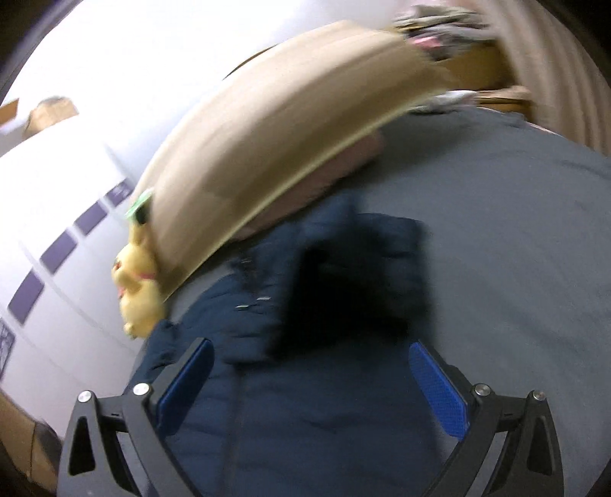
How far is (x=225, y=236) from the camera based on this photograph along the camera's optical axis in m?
0.590

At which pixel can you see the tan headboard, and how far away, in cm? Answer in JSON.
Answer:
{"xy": [290, 133], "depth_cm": 43.2}

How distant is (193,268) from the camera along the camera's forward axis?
65.9cm

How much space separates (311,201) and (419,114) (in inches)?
23.51

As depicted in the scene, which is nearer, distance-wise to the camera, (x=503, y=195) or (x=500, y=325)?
(x=500, y=325)

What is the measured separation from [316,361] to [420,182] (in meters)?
0.381

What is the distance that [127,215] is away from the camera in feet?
1.845

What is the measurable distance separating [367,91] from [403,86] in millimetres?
80

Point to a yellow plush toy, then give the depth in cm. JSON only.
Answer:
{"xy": [138, 283], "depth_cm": 54.2}

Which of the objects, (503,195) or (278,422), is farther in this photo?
(503,195)

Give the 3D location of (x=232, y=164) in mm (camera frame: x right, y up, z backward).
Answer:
(-178, 237, -474)

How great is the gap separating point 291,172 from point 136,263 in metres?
0.524

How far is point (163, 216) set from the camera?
570 millimetres

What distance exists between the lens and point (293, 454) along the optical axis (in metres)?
0.187

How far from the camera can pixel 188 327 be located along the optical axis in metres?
0.440

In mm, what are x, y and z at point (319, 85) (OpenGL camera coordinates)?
(17, 375, -369)

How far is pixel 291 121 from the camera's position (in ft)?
1.365

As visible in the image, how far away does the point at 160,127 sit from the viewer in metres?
1.255

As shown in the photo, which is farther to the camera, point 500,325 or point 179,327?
point 179,327
